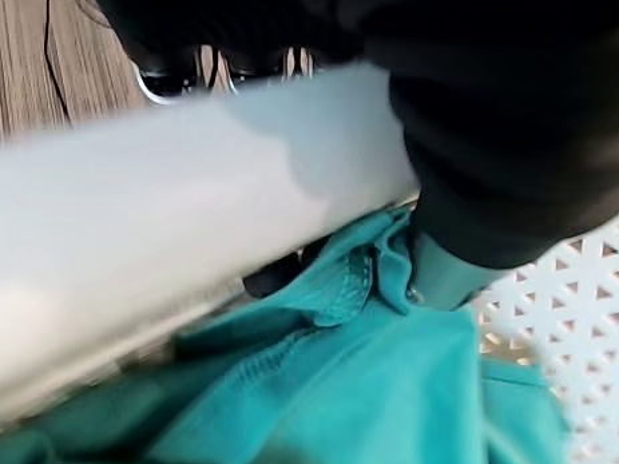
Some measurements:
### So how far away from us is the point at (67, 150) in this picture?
approximately 64 mm

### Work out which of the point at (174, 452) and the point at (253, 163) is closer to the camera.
the point at (253, 163)

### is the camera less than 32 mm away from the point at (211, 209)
no

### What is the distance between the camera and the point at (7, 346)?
approximately 66 mm

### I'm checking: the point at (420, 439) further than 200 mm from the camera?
no

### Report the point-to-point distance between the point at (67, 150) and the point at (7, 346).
approximately 33 mm

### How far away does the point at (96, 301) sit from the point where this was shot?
approximately 72 mm

